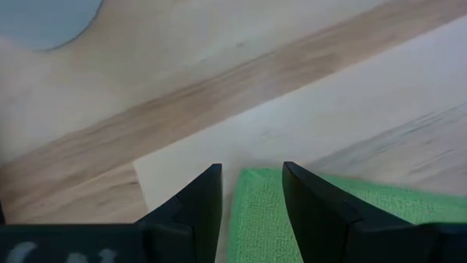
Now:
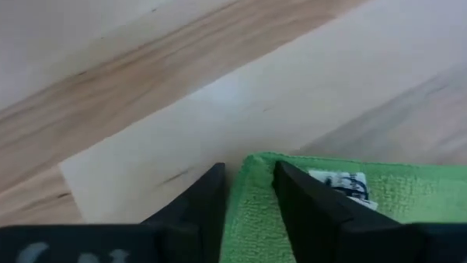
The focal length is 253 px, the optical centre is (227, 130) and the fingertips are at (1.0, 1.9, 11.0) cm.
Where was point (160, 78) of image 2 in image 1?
[206, 108]
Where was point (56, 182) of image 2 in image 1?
[131, 173]
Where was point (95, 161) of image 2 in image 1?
[157, 163]
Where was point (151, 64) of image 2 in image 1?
[200, 99]
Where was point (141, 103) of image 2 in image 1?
[191, 125]
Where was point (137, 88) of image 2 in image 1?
[189, 114]
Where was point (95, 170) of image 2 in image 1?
[156, 169]
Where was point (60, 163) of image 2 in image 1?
[134, 162]
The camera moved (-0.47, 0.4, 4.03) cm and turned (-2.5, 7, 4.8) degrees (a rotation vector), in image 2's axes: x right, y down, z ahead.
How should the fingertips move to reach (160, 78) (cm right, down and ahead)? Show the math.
Match in image 1: (206, 108)
Lens distortion: small
Corrected for the turn = (206, 108) rotated by (2.5, -7, -4.8) degrees = (172, 100)
Disparity in y = 100 - 78 = 22 px
Pixels from centre = 100 - 130 = -30 px
Depth = (focal length * move down - pixels from centre * move ahead) / disparity = (253 * 0.4 - (-30) * 4.03) / 22 = (101.2 - (-120.9)) / 22 = 222.1 / 22 = 10.1 cm
Right of the camera = (x - centre x) * depth / focal length = (160 - 227) * 10.1 / 253 = -2.7 cm
Down from the camera = (y - centre y) * depth / focal length = (78 - 130) * 10.1 / 253 = -2.1 cm
From the fingertips = (right, down, depth) - fingertips = (-2.7, -2.1, 10.1) - (1.0, 1.9, 11.0) = (-3.7, -4.0, -0.9) cm
Between the fingers? no
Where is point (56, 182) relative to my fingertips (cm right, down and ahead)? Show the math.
Match in image 1: (131, 173)
Lens distortion: small
Corrected for the turn = (131, 173) rotated by (2.5, -7, -4.8) degrees = (98, 173)
Disparity in x = 98 - 56 = 42 px
Pixels from centre = 98 - 227 = -129 px
Depth = (focal length * move right - pixels from centre * move ahead) / disparity = (253 * (-0.47) - (-129) * 4.03) / 42 = (-118.91 - (-519.87)) / 42 = 400.96 / 42 = 9.5 cm
Right of the camera = (x - centre x) * depth / focal length = (56 - 227) * 9.5 / 253 = -6.4 cm
Down from the camera = (y - centre y) * depth / focal length = (182 - 130) * 9.5 / 253 = 2.0 cm
From the fingertips = (right, down, depth) - fingertips = (-6.4, 2.0, 9.5) - (1.0, 1.9, 11.0) = (-7.4, 0.1, -1.5) cm
Between the fingers? no
